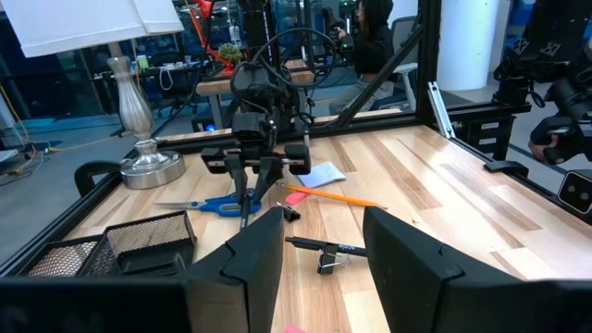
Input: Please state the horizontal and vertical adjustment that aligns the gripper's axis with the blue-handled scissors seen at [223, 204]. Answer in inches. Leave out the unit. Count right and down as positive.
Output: [-5.1, 6.3]
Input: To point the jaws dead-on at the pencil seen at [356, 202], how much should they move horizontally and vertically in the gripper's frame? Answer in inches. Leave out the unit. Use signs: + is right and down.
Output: [3.1, 5.9]
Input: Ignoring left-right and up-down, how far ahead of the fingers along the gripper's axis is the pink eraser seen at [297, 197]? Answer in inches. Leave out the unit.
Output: 14.0
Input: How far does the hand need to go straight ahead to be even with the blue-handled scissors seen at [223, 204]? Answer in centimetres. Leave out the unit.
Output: 33.4
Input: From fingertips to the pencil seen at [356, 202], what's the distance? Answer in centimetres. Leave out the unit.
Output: 36.2
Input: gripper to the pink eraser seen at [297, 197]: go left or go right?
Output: left
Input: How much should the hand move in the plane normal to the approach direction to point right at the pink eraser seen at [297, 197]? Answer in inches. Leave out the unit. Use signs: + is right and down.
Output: [-0.5, 6.2]
